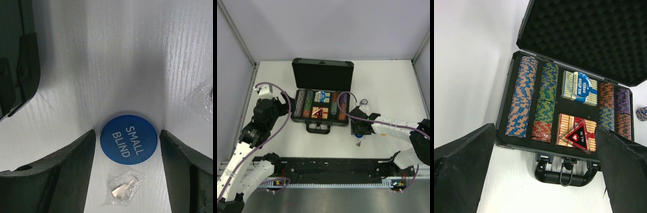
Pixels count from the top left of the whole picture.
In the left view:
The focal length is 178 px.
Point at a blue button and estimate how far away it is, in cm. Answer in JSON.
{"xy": [128, 141], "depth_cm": 14.6}
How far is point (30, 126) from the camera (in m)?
0.147
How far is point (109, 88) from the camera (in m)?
0.133
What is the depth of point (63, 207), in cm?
7.8
